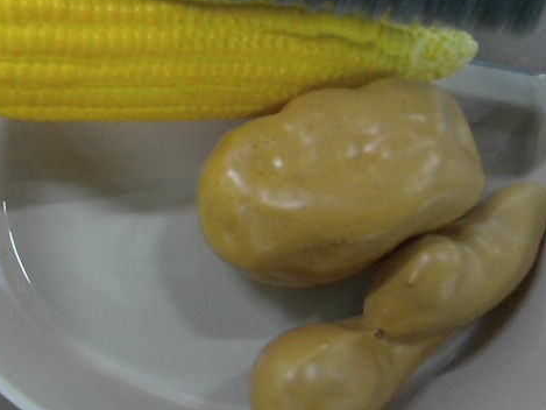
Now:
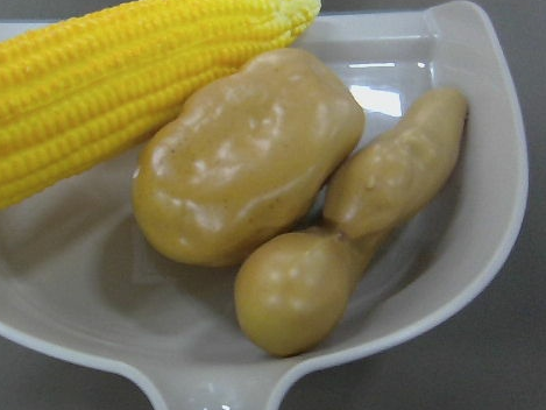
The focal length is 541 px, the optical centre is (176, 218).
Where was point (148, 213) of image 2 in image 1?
moved
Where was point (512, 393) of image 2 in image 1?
out of view
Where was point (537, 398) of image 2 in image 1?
out of view
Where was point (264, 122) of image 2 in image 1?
moved
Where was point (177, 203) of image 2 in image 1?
moved
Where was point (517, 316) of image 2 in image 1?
out of view
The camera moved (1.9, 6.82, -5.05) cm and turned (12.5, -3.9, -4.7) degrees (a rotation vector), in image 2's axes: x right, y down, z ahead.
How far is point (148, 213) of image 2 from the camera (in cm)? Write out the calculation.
In image 1: it moved, so can't triangulate
Depth ≈ 17.8 cm
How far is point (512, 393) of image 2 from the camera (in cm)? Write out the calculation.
In image 1: out of view, so can't triangulate
Depth ≈ 21.4 cm
